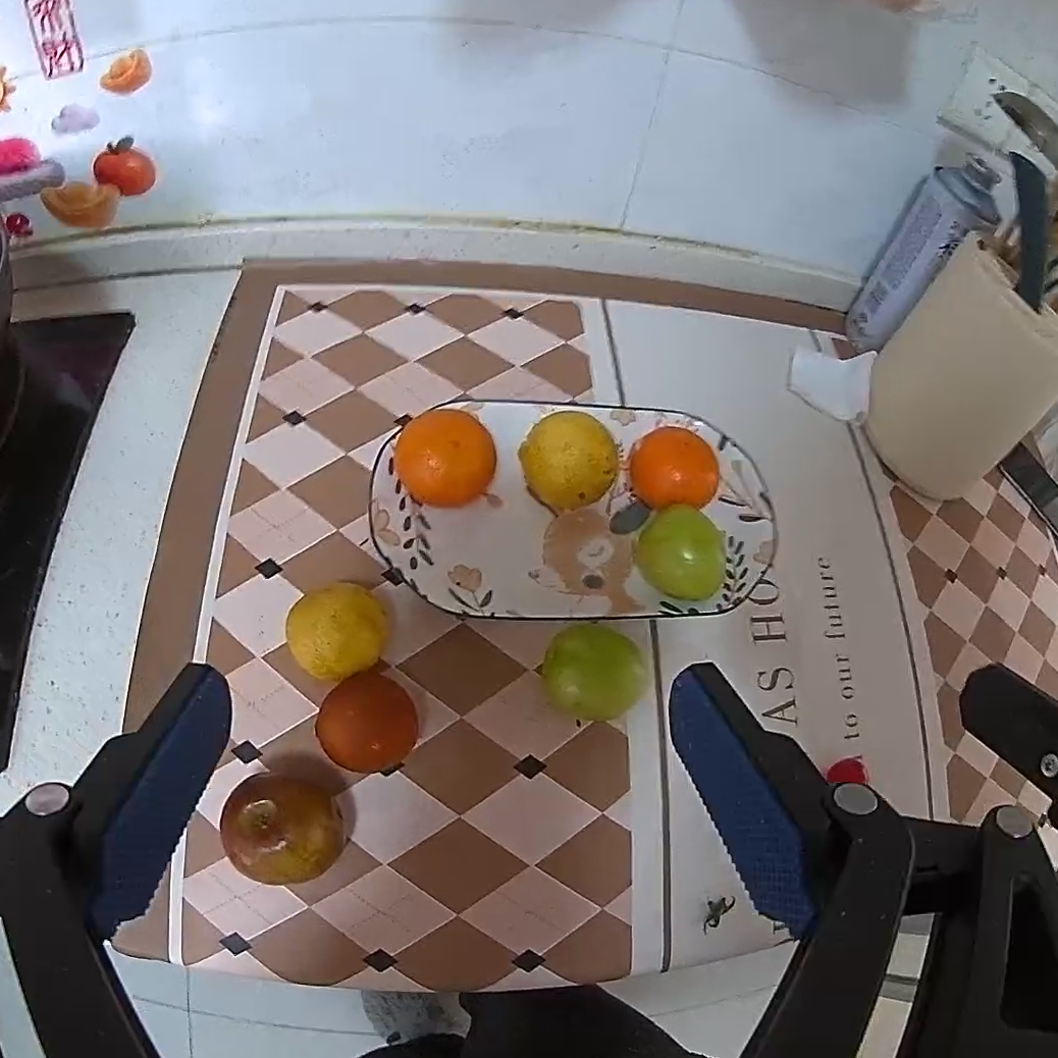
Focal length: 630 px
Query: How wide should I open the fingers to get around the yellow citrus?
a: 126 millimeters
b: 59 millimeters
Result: b
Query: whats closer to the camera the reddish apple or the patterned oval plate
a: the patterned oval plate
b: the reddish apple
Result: b
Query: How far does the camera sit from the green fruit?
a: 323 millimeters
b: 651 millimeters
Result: a
